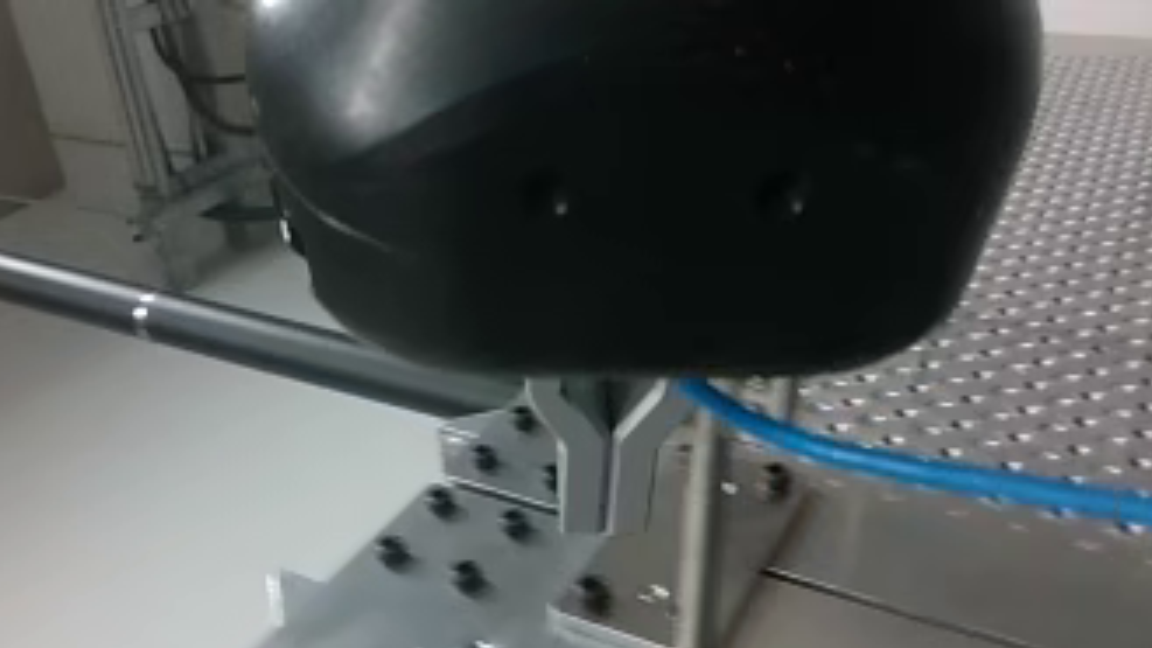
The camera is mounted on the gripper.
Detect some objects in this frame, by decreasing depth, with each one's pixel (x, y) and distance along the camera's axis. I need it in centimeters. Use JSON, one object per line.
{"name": "metal frame", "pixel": [173, 197], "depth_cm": 212.2}
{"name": "black bolt", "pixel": [775, 485], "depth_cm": 36.4}
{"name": "black bolt", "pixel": [390, 551], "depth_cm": 34.9}
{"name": "black bolt", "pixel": [467, 576], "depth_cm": 33.7}
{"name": "black bolt", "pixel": [593, 593], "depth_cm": 32.0}

